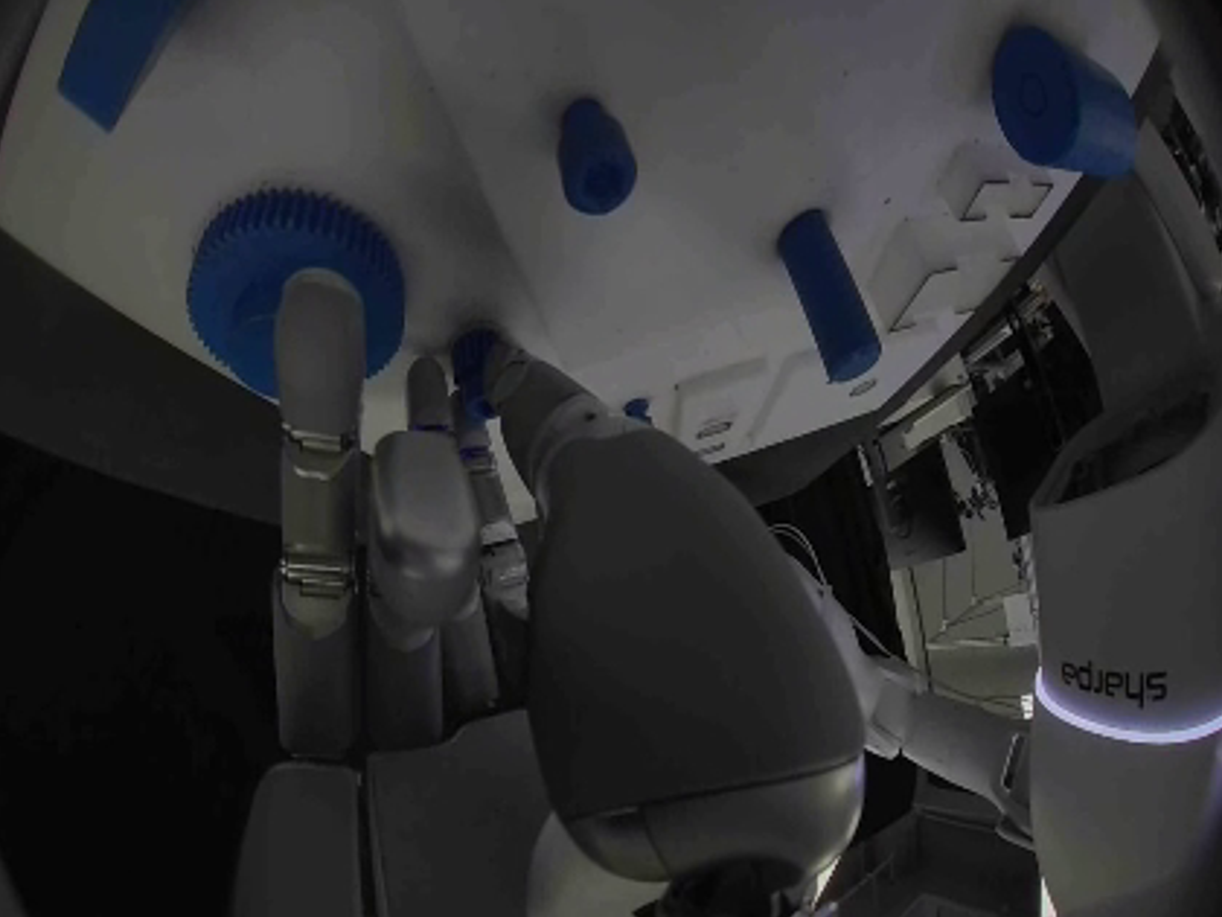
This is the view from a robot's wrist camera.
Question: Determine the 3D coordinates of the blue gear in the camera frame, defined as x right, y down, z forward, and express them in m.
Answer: [-0.074, -0.038, 0.069]

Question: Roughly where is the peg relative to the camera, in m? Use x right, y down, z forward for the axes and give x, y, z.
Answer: [0.005, -0.042, 0.056]

